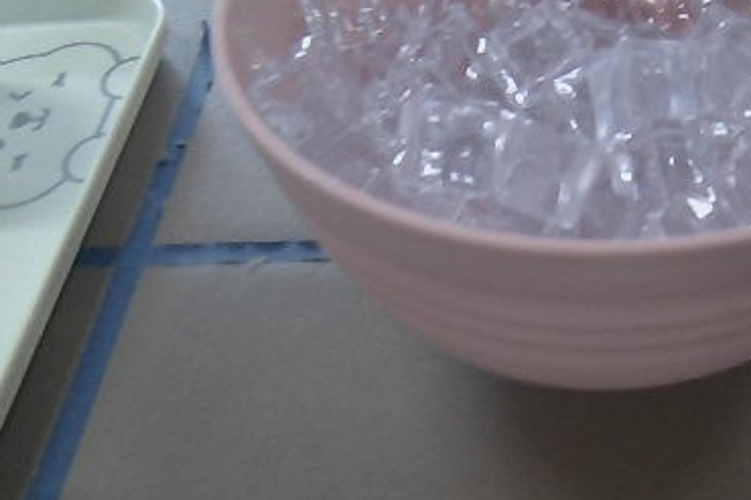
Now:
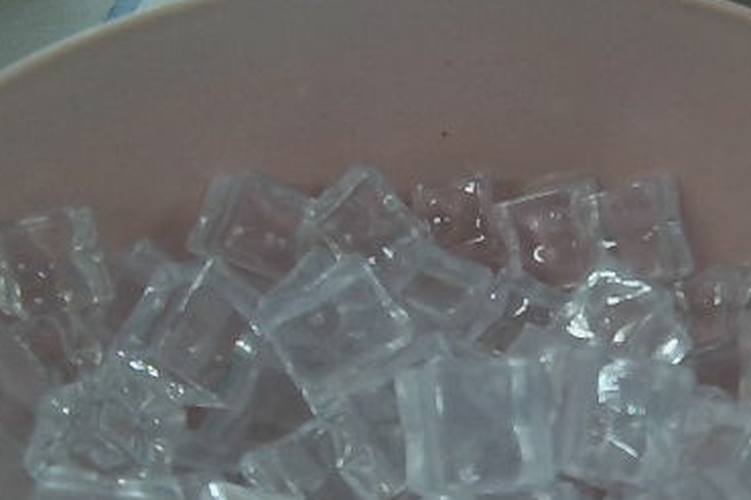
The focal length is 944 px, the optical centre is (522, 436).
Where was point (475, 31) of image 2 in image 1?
out of view
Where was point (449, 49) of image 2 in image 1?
out of view
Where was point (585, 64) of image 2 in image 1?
out of view
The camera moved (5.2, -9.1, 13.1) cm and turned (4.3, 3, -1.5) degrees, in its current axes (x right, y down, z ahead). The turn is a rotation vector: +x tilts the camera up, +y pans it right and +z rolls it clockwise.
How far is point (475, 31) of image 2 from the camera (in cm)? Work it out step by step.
Match in image 1: out of view, so can't triangulate
Depth ≈ 20.4 cm
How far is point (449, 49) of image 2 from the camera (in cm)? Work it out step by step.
Match in image 1: out of view, so can't triangulate
Depth ≈ 20.7 cm
